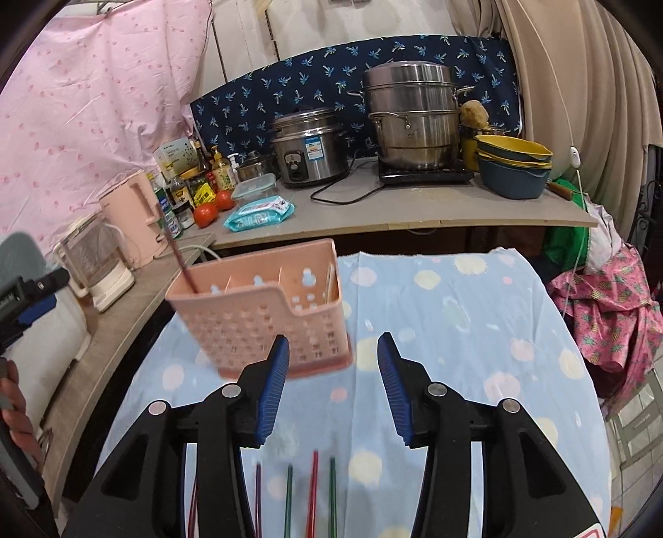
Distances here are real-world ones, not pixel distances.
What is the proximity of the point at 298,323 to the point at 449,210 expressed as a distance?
0.457 meters

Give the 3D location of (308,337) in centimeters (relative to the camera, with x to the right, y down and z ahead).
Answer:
(-2.6, 6.3, 26.5)

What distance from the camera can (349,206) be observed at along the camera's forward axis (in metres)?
0.635

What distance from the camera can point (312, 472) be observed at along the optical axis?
0.660 ft

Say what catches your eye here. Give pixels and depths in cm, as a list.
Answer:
- caddy [265,306]: 23.4 cm

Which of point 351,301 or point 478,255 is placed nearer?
point 351,301

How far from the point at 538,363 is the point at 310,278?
30.9 cm

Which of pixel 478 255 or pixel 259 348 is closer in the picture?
pixel 259 348

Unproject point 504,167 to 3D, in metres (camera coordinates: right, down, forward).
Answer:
(0.420, -0.270, 0.483)

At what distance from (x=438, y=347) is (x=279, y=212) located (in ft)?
1.623

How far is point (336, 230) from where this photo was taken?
55.6cm

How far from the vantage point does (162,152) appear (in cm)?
81.4

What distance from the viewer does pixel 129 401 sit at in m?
0.280

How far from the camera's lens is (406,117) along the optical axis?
54.6 centimetres

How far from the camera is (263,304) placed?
23.1 centimetres

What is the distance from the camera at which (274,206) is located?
64.2 cm

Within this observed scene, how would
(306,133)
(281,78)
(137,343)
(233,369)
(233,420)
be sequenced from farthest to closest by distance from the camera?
1. (281,78)
2. (306,133)
3. (137,343)
4. (233,369)
5. (233,420)

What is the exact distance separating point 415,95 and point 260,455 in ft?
2.533
